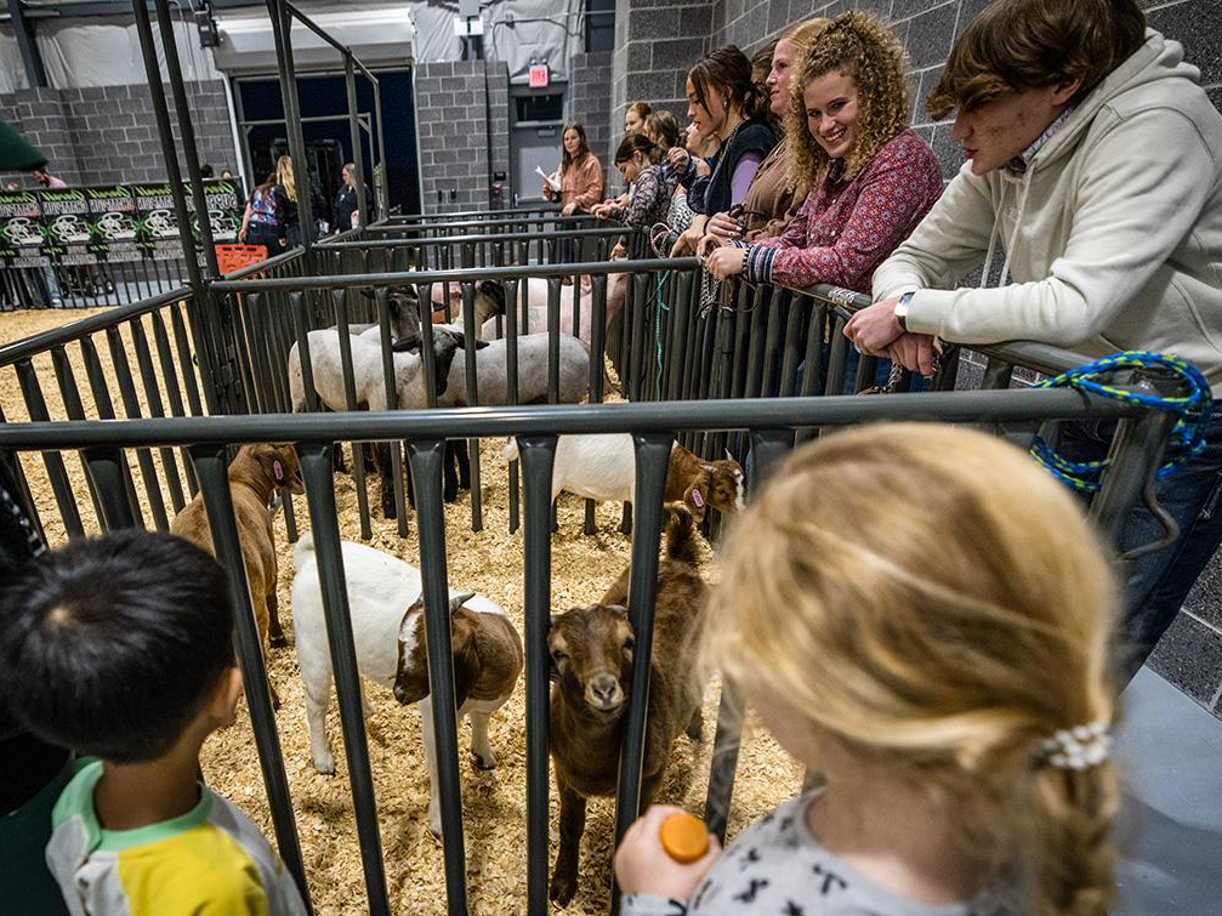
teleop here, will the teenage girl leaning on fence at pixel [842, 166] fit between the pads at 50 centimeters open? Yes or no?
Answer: yes
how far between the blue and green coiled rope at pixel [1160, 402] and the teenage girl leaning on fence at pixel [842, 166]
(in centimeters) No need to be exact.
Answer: ~125 centimeters
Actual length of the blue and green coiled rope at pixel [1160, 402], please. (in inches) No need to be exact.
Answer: ~10 inches
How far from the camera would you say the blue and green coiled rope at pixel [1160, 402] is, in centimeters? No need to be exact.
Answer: ~105 centimeters
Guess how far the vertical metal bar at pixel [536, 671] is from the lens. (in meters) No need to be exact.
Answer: ~1.25 meters
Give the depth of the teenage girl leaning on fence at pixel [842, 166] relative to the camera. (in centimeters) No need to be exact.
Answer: ~208 centimeters
